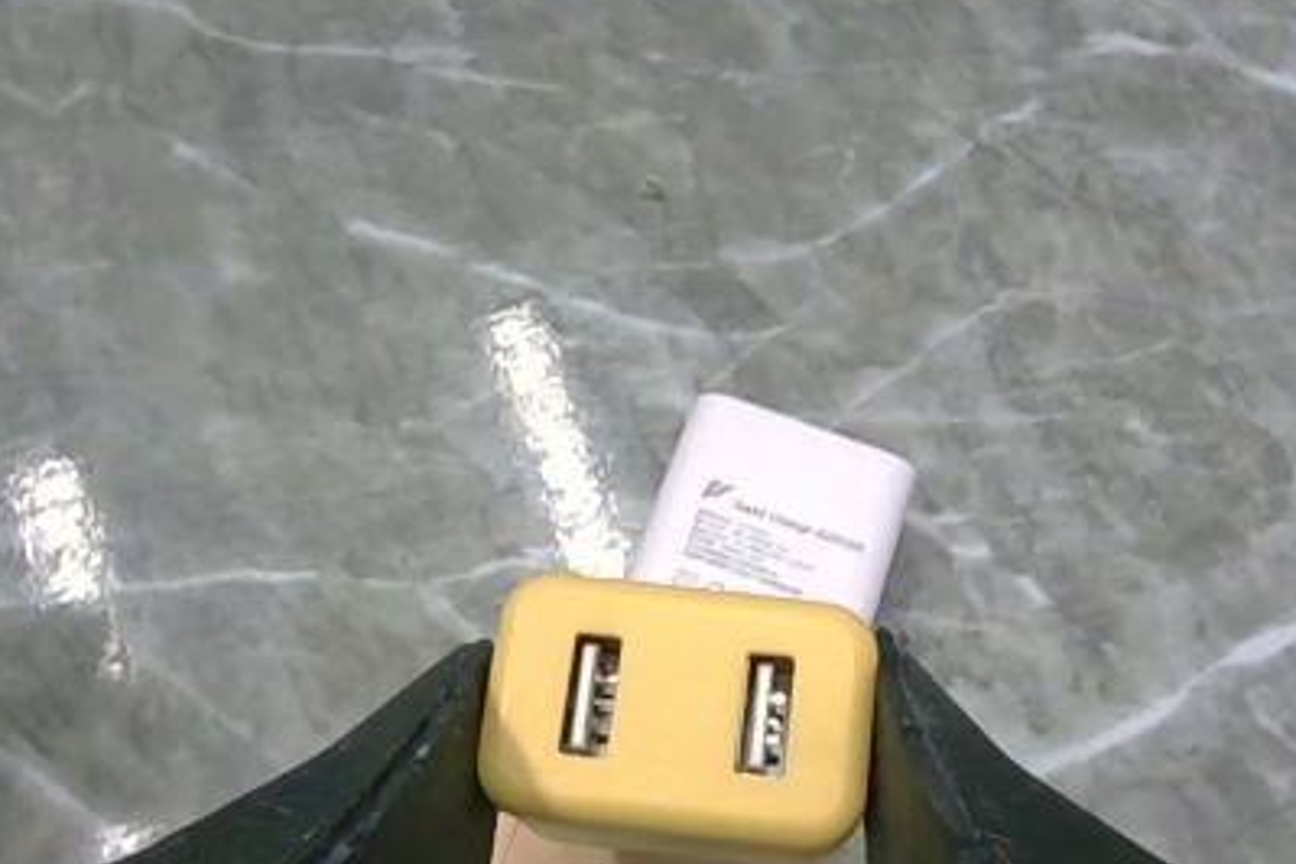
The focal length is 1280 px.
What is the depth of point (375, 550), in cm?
25.8
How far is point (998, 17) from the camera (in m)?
0.30
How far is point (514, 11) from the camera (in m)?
0.29
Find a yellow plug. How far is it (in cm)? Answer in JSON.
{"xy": [657, 719], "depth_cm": 12.9}
